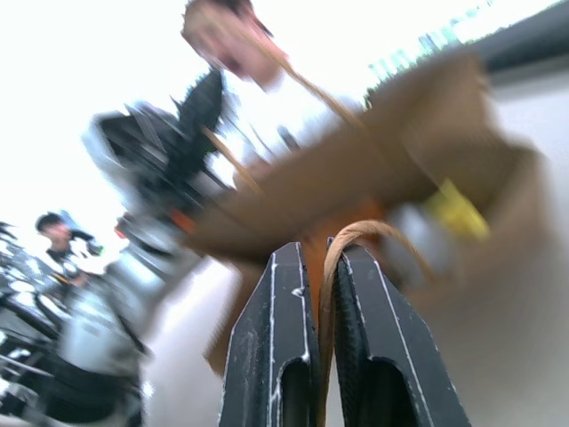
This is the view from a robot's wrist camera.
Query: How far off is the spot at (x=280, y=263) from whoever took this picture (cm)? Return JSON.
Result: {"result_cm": 7.8}
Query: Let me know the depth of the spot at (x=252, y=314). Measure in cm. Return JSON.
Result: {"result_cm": 6.7}
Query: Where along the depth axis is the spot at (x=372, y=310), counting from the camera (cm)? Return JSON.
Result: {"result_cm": 6.5}
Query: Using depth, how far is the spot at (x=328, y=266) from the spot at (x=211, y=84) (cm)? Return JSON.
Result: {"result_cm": 16.2}
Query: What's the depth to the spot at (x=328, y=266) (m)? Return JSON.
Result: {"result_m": 0.080}
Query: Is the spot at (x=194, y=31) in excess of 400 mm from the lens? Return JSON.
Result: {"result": true}
